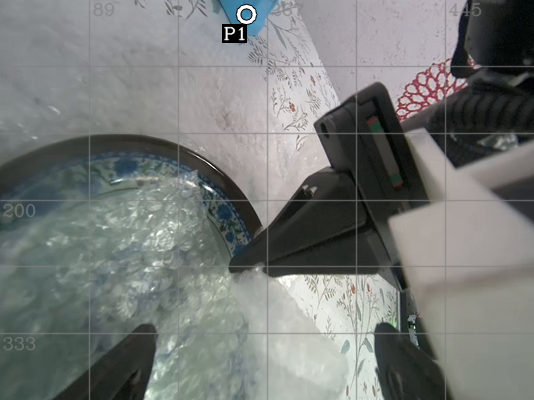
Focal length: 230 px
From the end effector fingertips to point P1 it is 29.1 centimeters.
